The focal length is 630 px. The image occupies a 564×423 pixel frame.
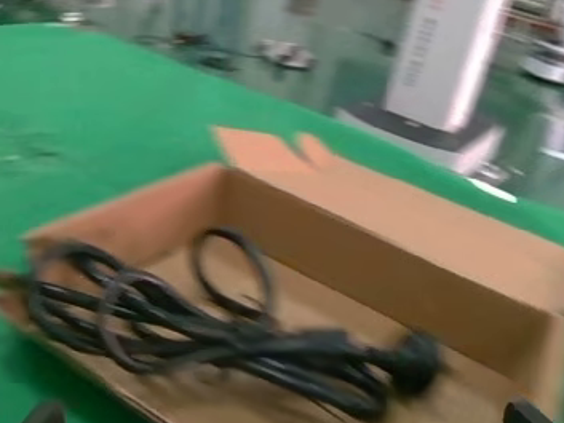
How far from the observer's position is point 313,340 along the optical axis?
330 mm

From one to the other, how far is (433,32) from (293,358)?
2295 mm

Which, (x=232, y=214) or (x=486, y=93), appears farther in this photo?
(x=486, y=93)

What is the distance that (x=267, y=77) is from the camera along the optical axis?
3.85 m

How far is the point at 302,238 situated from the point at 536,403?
187 millimetres

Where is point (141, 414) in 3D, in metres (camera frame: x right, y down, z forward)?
(-0.062, 0.089, 0.281)

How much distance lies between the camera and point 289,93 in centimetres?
366.9

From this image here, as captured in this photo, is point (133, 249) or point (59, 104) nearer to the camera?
point (133, 249)

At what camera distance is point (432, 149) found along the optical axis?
2.35 m

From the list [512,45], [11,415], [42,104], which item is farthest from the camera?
[512,45]

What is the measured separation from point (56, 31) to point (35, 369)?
2.271ft

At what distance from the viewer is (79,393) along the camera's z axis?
308 millimetres

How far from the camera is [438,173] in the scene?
0.68 meters

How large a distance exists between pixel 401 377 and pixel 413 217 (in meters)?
0.20

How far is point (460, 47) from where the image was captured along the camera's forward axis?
2.39 meters

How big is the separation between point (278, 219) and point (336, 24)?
5455 millimetres

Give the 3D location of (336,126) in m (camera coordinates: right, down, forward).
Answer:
(0.064, -0.101, 0.746)

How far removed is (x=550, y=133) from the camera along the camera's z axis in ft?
12.55

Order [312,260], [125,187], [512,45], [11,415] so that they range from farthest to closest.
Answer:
[512,45] > [125,187] > [312,260] > [11,415]

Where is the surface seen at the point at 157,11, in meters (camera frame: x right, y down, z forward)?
(-1.006, -1.613, 4.890)

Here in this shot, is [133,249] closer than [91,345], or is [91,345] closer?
[91,345]

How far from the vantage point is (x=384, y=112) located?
2582 mm

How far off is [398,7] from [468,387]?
610.2 centimetres
